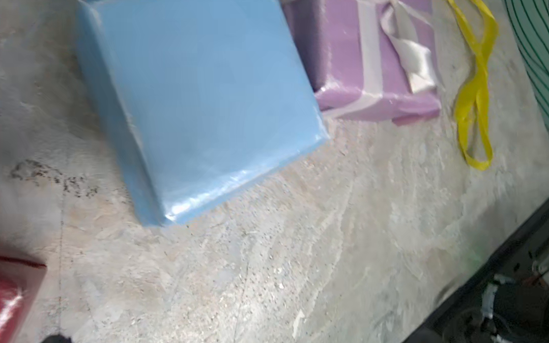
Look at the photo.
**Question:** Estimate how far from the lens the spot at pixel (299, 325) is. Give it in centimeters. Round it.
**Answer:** 32

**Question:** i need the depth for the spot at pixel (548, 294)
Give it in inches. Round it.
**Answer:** 16

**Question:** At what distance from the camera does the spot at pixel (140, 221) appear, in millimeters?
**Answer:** 254

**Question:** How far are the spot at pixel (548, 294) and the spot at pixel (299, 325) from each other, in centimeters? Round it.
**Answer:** 27

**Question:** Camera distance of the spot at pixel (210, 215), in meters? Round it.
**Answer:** 0.29

